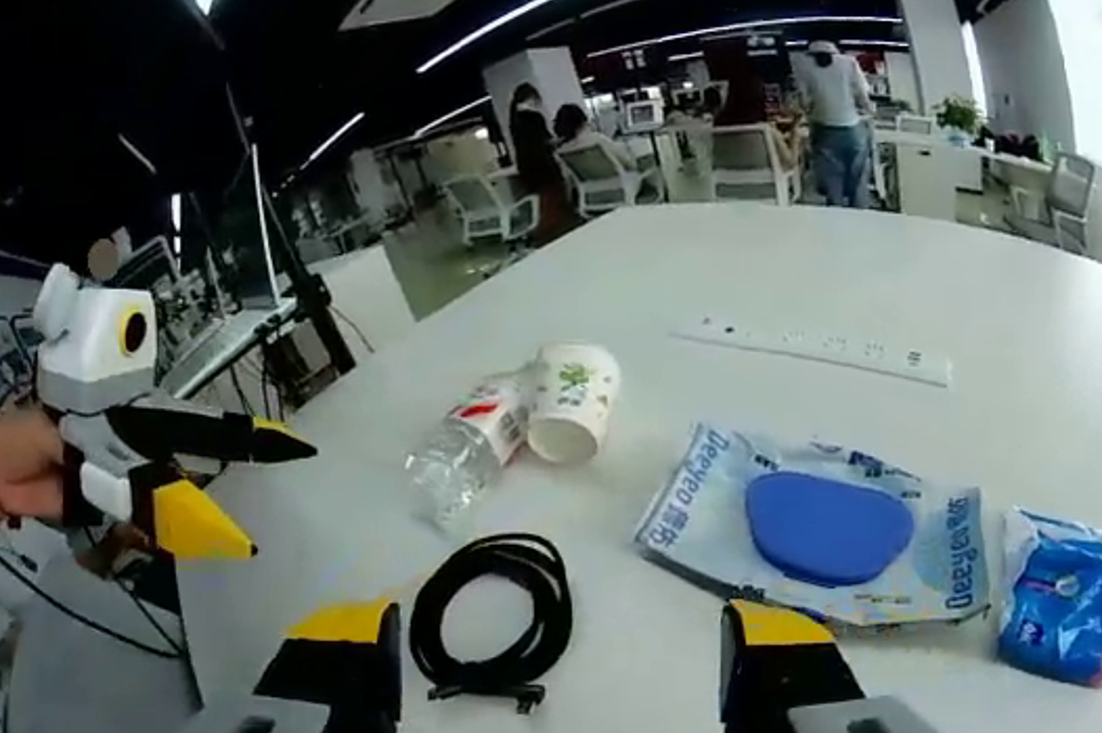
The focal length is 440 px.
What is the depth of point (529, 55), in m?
4.080
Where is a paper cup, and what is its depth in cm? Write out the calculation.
Pixel: (577, 375)
Edges: (566, 464), (581, 344)
Size in pixels = sqrt((581 - 566)^2 + (464 - 344)^2) = 121 px
Actual size ≈ 9.5 cm
Depth = focal length * actual size / size in pixels = 440 * 9.5 / 121 = 34.5 cm
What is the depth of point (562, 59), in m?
4.201
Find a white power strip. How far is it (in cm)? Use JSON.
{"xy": [832, 348], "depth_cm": 35.6}
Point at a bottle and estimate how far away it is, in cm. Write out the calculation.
Pixel: (474, 442)
Edges: (419, 500), (527, 392)
Size in pixels = sqrt((527 - 419)^2 + (500 - 392)^2) = 153 px
Actual size ≈ 12.0 cm
Depth = focal length * actual size / size in pixels = 440 * 12.0 / 153 = 34.5 cm
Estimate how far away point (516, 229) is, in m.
3.001
